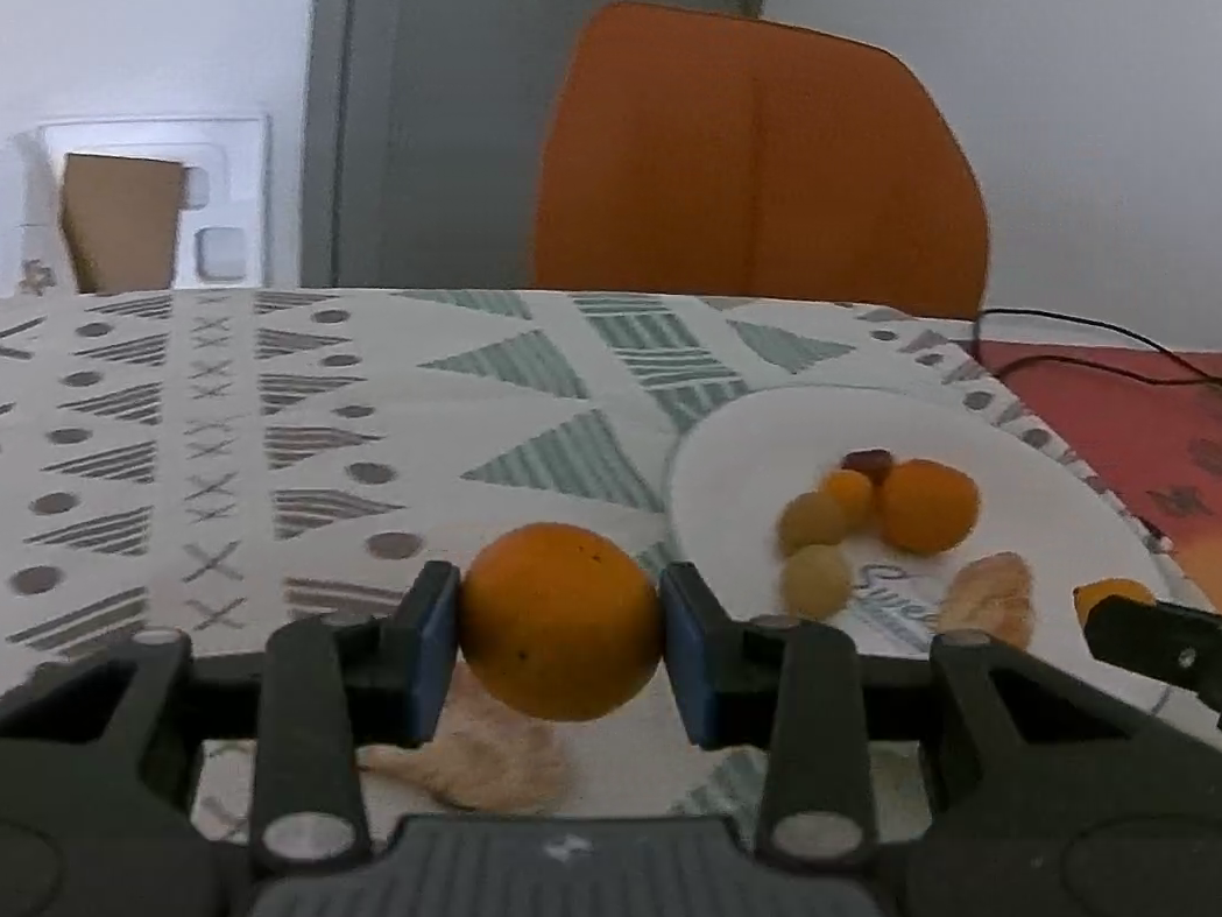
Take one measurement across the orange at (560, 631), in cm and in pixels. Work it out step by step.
Actual size ≈ 3.2 cm
Edge pixels: (560, 523), (560, 720)
Apparent size = 720 - 523 = 197 px
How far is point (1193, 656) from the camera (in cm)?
15.5
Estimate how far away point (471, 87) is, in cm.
159.9
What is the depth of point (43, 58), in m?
1.331
